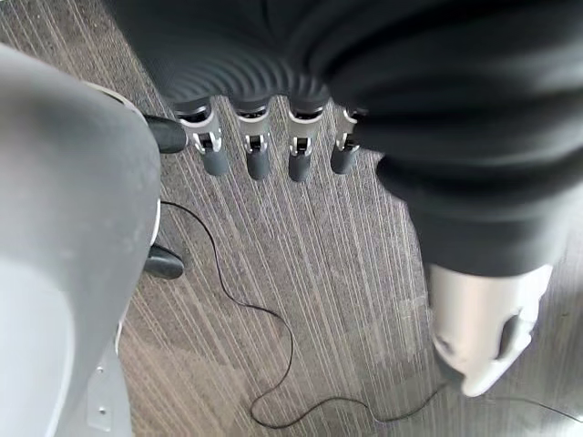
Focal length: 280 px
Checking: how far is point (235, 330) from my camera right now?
767 mm.
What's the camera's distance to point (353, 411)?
1066 mm.
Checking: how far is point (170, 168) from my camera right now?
574 mm.
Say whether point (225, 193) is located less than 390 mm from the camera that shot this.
No.
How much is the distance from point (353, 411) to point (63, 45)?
1285 mm.
